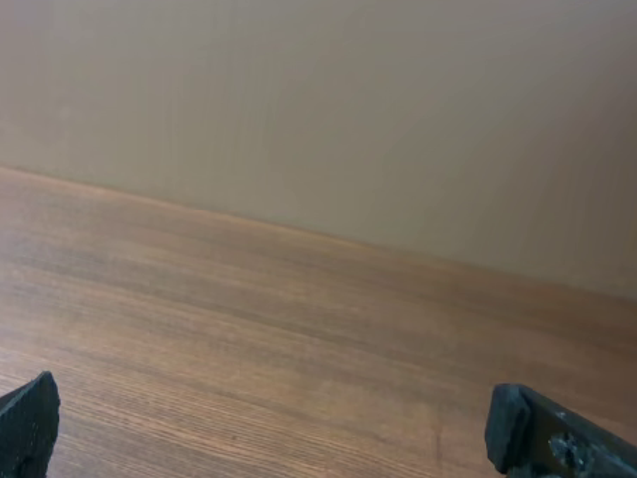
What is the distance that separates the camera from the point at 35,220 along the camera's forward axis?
52.9cm

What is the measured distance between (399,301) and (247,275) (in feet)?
0.56

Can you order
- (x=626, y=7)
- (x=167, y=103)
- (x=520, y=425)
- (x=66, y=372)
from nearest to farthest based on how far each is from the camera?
1. (x=520, y=425)
2. (x=66, y=372)
3. (x=626, y=7)
4. (x=167, y=103)

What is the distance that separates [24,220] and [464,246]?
561 millimetres

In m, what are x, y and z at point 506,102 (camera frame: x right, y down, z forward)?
(0.219, -0.161, 0.554)

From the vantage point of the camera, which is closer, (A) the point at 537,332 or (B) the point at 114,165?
(A) the point at 537,332

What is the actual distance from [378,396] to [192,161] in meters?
0.42

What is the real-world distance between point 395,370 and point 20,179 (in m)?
0.59

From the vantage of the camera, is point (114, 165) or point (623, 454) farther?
point (114, 165)

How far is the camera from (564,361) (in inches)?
18.49

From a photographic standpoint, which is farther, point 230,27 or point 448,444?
point 230,27

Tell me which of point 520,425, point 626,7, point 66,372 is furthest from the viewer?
point 626,7

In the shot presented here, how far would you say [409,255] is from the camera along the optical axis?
0.63 meters

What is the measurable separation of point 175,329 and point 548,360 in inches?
14.16

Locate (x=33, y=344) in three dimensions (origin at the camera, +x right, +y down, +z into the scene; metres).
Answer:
(-0.229, 0.085, 0.347)

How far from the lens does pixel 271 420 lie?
1.081 ft

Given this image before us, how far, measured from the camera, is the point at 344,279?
21.15 inches

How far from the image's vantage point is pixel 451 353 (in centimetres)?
44.6

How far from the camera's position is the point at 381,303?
506 mm

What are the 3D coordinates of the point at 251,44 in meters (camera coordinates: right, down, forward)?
(-0.084, -0.242, 0.562)

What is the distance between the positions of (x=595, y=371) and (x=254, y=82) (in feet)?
1.62

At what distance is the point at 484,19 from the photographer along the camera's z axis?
1.714 ft

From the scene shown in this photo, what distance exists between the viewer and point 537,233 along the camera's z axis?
2.006ft
